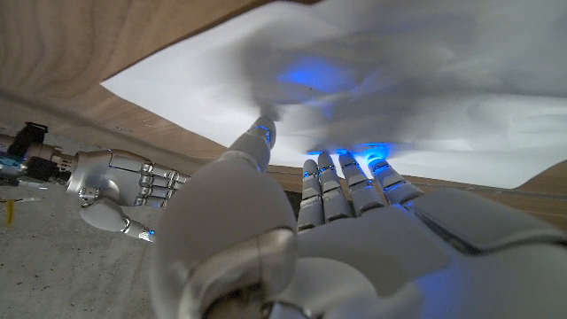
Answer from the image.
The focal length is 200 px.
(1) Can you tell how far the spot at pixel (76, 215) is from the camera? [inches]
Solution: 24.7
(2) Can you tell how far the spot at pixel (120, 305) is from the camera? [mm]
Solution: 737
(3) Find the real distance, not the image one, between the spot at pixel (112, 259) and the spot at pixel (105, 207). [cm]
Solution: 56.2
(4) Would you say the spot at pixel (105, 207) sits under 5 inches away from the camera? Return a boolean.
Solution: false
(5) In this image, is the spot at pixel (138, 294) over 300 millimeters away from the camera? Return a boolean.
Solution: true
